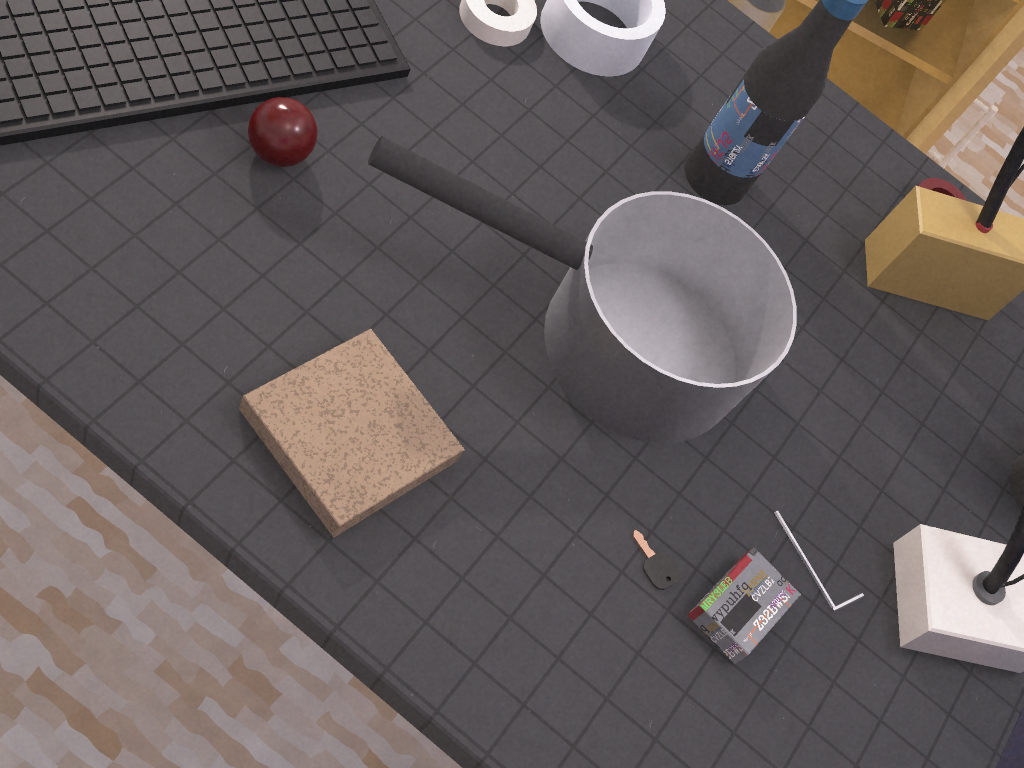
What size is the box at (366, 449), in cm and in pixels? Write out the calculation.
Actual span ~ 11.6 cm
Opposite edges: (303, 364), (400, 495)
Span in the image = sqrt((400 - 303)**2 + (495 - 364)**2) = 163 px
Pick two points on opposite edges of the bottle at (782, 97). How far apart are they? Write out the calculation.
Actual span ~ 5.8 cm
Opposite edges: (746, 72), (806, 114)
Span in the image = sqrt((806 - 746)**2 + (114 - 72)**2) = 73 px
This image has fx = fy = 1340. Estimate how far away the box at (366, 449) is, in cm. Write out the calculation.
Depth = focal length * actual span / span in the image = 1340 * 11.6 / 163 = 95.4 cm
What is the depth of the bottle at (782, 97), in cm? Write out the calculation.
Depth = focal length * actual span / span in the image = 1340 * 5.8 / 73 = 106.5 cm
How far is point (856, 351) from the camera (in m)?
1.13
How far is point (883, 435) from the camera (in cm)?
109.8
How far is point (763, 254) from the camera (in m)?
1.03
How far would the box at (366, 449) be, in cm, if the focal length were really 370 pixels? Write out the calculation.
Depth = focal length * actual span / span in the image = 370 * 11.6 / 163 = 26.3 cm
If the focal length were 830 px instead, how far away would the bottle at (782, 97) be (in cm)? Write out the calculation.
Depth = focal length * actual span / span in the image = 830 * 5.8 / 73 = 65.9 cm
